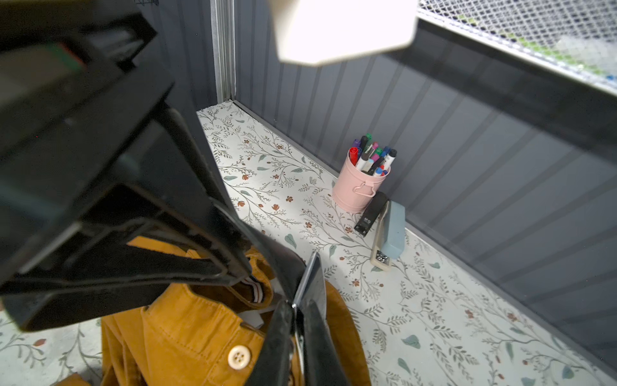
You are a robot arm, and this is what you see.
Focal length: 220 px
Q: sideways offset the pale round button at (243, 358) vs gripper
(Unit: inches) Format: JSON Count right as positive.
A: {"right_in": -1.5}
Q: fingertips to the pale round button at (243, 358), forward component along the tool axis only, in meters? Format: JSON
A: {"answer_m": 0.022}
